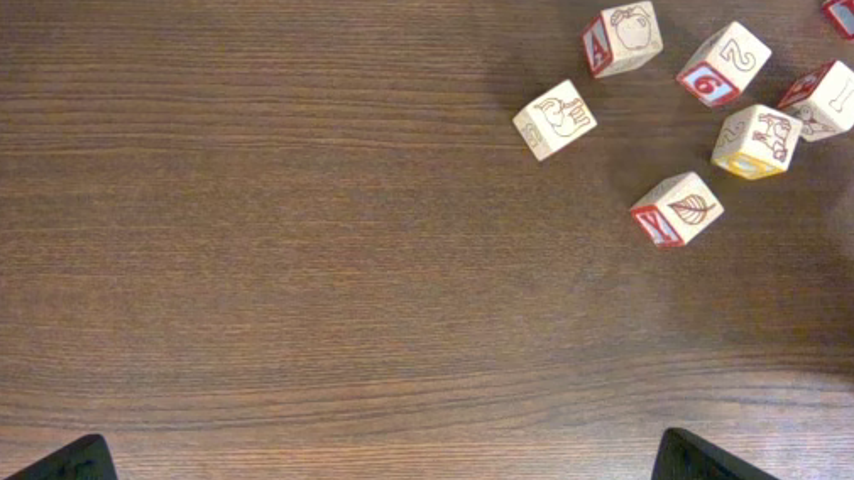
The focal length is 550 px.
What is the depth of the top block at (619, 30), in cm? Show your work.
Actual span ≈ 3.5 cm
Opposite edges: (614, 9), (629, 69)
Span in the image = √((629 − 614)² + (69 − 9)²) = 62 px
Depth = focal length × actual span / span in the image = 550 × 3.5 / 62 = 31.0 cm
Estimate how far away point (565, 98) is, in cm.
30.6
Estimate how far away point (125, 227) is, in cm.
32.1
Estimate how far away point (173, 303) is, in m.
0.321
